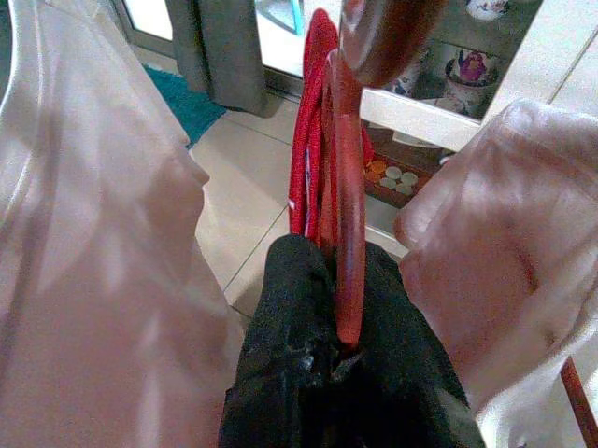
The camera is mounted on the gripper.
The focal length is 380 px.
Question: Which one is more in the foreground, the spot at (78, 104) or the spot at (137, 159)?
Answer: The spot at (78, 104)

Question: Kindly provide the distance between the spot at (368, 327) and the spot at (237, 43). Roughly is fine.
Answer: About 111 centimeters

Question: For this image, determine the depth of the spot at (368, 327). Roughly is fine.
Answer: About 6 centimeters

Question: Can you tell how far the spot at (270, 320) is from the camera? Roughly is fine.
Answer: About 6 centimeters

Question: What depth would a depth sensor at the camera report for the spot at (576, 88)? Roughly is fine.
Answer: About 46 centimeters

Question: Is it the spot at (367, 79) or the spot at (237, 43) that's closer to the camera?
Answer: The spot at (367, 79)

